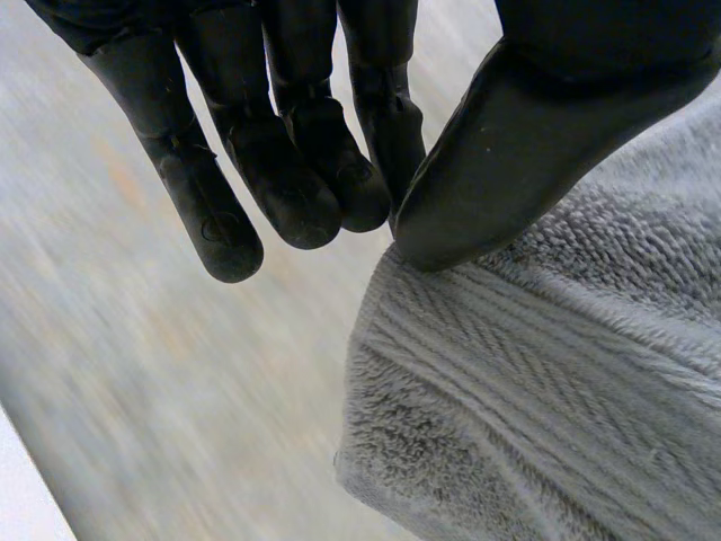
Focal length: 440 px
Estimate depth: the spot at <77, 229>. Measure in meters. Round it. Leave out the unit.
0.49
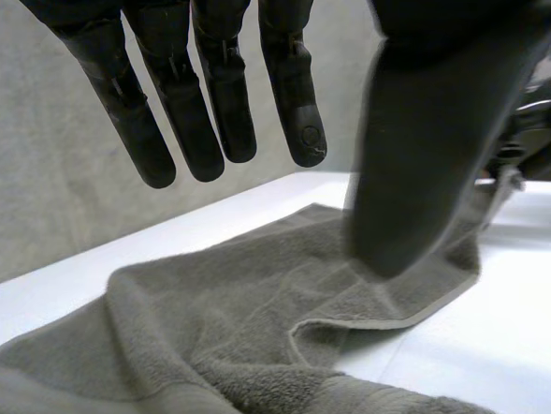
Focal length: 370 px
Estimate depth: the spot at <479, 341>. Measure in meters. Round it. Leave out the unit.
0.29
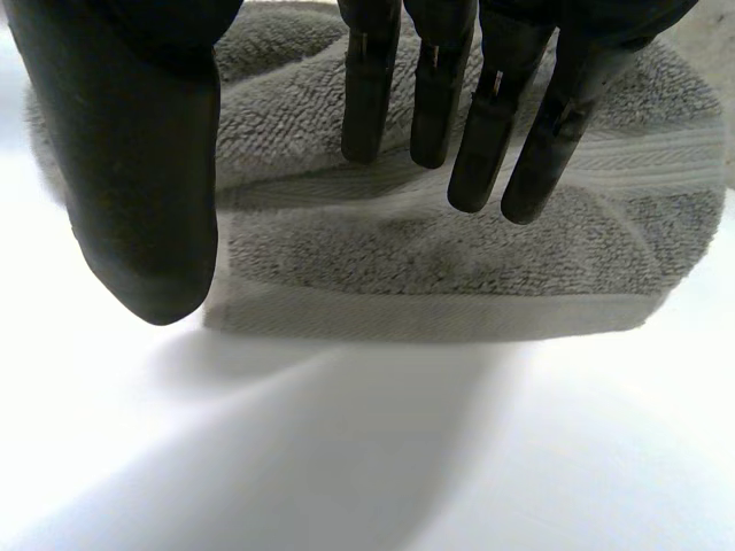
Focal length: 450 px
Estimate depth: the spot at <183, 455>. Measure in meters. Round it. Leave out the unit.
0.13
